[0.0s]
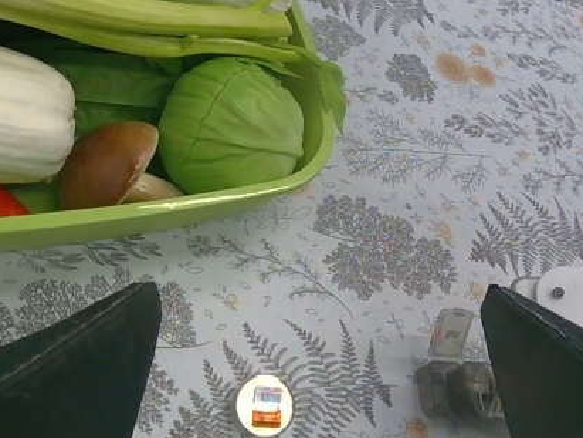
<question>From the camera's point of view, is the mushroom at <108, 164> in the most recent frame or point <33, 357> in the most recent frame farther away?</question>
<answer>My answer is the mushroom at <108, 164> in the most recent frame.</answer>
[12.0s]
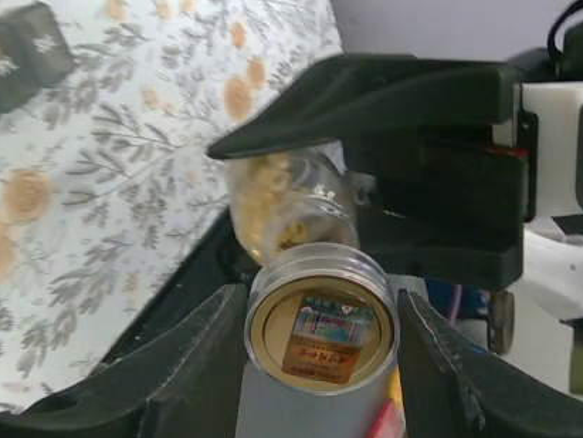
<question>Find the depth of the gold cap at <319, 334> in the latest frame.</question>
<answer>Depth: 13.9 cm.</answer>
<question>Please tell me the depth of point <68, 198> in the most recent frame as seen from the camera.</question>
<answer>34.5 cm, roughly.</answer>
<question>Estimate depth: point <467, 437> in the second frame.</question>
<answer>I'd say 7.2 cm.</answer>
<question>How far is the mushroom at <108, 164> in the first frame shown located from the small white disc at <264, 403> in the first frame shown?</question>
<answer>17.2 cm</answer>
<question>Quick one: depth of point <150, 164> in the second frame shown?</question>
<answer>The depth is 40.5 cm.</answer>
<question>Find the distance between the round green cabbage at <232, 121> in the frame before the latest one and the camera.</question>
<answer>34.0 cm.</answer>
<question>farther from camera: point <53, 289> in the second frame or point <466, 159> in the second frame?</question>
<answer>Point <53, 289> in the second frame is the more distant one.</answer>
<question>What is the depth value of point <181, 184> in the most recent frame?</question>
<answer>The camera is 43.4 cm from point <181, 184> in the most recent frame.</answer>
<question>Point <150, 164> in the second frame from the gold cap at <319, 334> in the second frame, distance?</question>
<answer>Roughly 29.4 cm.</answer>
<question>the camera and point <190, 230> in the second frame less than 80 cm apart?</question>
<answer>Yes</answer>
